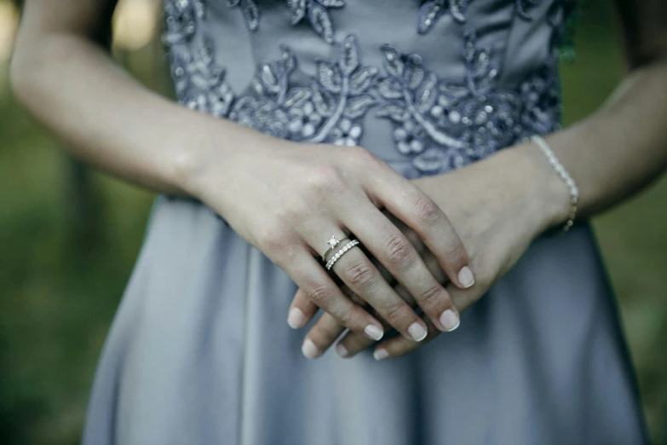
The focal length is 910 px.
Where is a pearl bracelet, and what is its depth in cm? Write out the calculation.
Location: (562, 176)
Edge pixels: (540, 135), (573, 223)
Apparent size = sqrt((573 - 540)^2 + (223 - 135)^2) = 94 px
Physical size ≈ 5.7 cm
Distance = focal length * physical size / apparent size = 910 * 5.7 / 94 = 55.2 cm
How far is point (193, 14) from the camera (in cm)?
58.9
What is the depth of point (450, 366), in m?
0.548
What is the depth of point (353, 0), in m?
0.552
